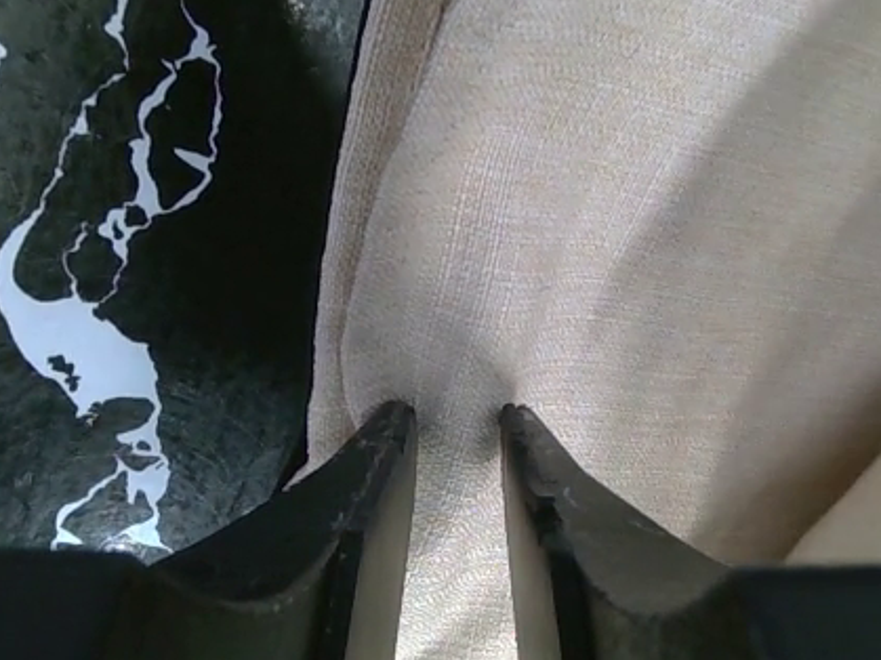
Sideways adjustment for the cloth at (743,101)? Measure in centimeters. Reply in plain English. 5 cm to the right, roughly.
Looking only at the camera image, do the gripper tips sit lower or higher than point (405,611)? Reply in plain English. The gripper tips are higher in the camera image.
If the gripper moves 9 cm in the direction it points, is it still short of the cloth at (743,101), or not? No.
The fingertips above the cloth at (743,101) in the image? No.
